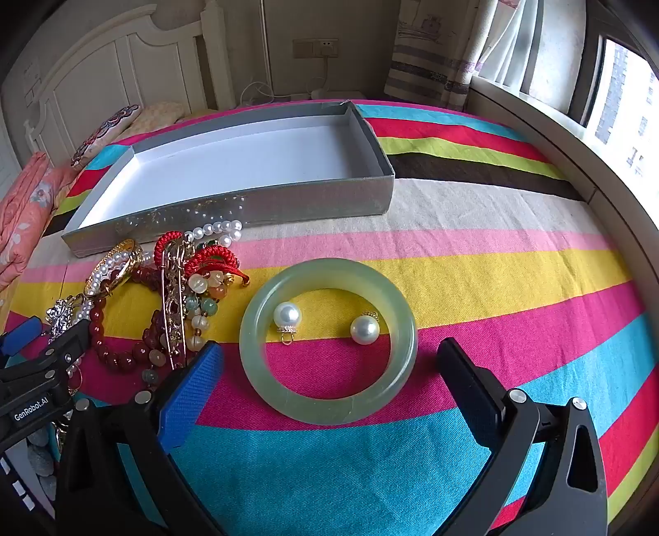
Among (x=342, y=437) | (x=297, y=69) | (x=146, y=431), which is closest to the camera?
(x=146, y=431)

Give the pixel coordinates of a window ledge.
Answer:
(577,164)

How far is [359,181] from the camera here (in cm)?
14.4

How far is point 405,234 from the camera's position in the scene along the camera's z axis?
0.520 ft

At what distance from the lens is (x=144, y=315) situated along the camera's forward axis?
12.4 cm

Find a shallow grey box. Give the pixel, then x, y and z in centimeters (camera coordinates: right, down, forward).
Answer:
[288, 202], at (-2.7, -4.3, 15.0)

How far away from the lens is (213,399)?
3.90 inches

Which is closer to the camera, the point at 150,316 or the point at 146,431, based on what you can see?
the point at 146,431

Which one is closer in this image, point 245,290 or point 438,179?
point 245,290

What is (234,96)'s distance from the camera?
0.815 m

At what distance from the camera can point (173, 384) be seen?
7.1 cm

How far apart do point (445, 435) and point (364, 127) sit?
0.765 ft

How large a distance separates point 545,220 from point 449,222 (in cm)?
12.2

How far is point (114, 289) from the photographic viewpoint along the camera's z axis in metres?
0.124

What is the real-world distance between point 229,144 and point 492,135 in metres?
0.371

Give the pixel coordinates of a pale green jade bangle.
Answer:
[329, 342]

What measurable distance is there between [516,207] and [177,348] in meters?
0.275

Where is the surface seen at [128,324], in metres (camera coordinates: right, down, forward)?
(-0.128, 0.033, 0.119)

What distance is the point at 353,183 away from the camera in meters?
0.145

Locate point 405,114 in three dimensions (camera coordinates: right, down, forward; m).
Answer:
(0.108, -0.229, 0.305)
